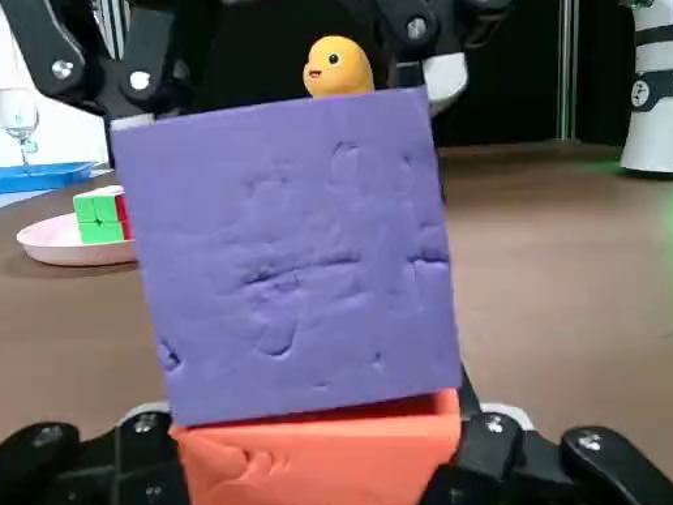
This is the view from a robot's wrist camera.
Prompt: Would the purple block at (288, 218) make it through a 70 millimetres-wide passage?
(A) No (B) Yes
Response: (B) Yes

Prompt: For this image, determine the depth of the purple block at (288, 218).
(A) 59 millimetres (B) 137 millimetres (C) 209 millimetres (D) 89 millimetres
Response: (D) 89 millimetres

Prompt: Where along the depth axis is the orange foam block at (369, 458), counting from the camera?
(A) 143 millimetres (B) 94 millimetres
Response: (B) 94 millimetres

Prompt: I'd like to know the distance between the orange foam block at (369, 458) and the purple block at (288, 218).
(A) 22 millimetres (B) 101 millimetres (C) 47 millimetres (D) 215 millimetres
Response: (C) 47 millimetres

